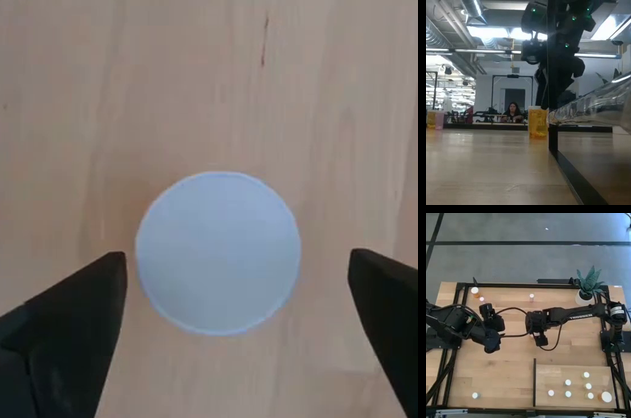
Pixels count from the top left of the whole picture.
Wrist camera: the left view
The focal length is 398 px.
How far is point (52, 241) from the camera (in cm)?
16.7
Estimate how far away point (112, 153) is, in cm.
16.9
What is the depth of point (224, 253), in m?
0.107
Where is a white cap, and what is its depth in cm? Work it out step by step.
Pixel: (218, 250)
Edges: (135, 253), (300, 253)
Span in the image = 300 - 135 = 165 px
Actual span ≈ 4.4 cm
Depth = focal length * actual span / span in the image = 398 * 4.4 / 165 = 10.6 cm
